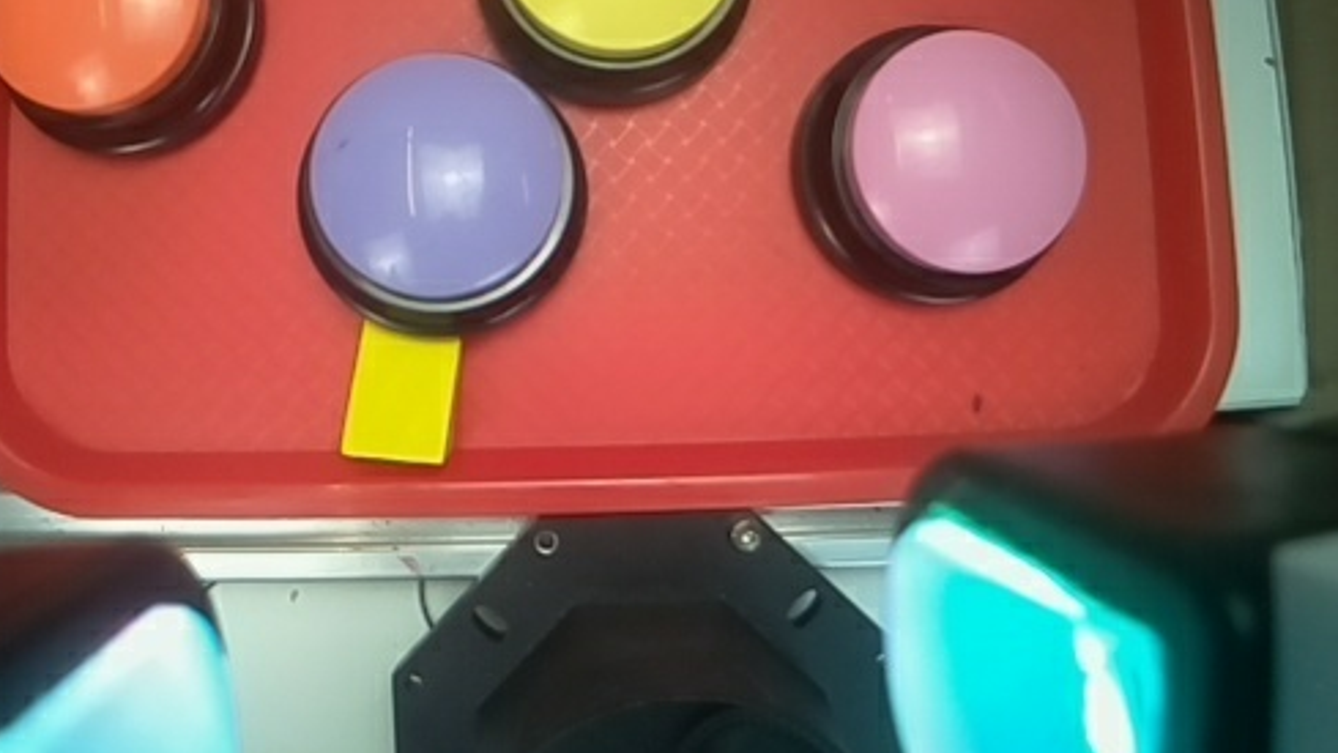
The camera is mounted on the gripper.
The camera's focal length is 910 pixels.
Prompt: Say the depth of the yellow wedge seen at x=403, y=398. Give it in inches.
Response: about 10.6 inches

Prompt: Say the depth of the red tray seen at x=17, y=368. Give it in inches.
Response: about 11.0 inches

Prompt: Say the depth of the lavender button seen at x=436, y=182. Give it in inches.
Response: about 9.9 inches

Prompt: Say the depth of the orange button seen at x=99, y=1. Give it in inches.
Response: about 10.0 inches

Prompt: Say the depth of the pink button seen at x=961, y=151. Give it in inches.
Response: about 10.1 inches

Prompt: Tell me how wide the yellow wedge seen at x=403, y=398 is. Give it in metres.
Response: about 0.031 metres

